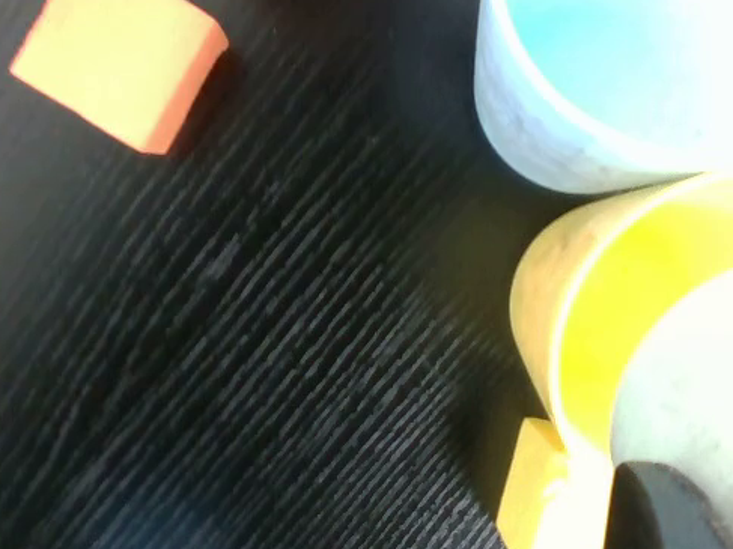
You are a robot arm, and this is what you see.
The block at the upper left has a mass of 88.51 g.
(1) Give me the range from the camera to the spot at pixel x=425, y=71. Use centimetres.
Solution: 27.6cm
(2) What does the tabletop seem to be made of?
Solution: It looks like black wood or a wood-effect laminate.
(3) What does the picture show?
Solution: A close view of a dark, grained surface with an orange block at the upper left, a pale blue cup and a yellow cup at the right, and a yellow block-like object near the bottom.
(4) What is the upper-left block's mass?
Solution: 88.51 g
